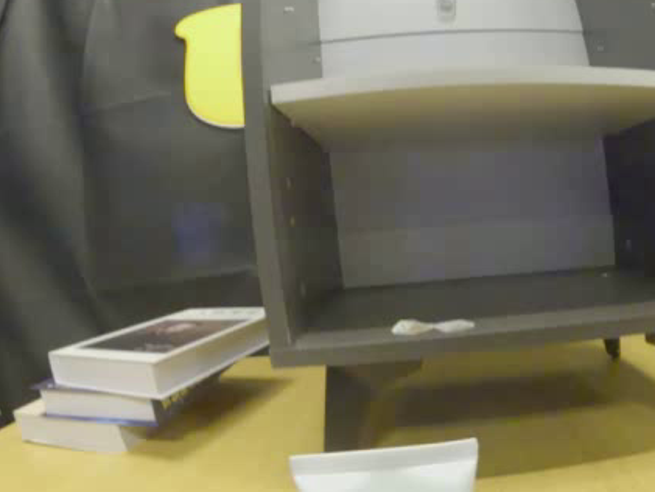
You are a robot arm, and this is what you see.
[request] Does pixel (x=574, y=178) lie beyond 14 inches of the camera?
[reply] Yep.
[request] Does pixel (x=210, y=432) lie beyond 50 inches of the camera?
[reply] Nope.
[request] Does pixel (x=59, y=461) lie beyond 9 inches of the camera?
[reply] Yep.
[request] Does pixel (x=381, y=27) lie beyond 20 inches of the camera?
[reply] Yep.
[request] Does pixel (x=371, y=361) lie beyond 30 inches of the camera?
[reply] Nope.
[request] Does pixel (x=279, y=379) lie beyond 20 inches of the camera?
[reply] Yep.
